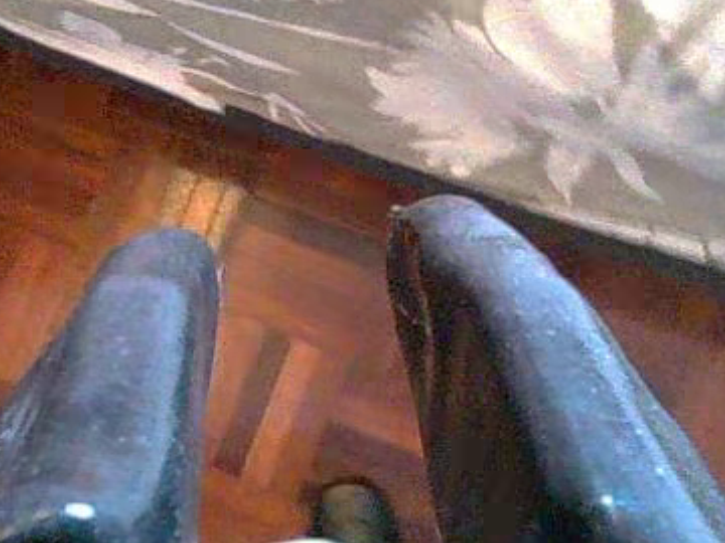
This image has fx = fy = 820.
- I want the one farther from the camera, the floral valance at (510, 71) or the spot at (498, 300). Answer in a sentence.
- Measured from the camera, the farther of the floral valance at (510, 71) and the spot at (498, 300) is the floral valance at (510, 71).
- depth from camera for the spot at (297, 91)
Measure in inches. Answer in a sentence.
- Seen from the camera, the spot at (297, 91) lies at a depth of 16.9 in.
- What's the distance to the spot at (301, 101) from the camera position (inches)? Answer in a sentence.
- The depth of the spot at (301, 101) is 17.3 in.
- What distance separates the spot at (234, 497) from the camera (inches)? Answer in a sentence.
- The spot at (234, 497) sits 26.5 in from the camera.
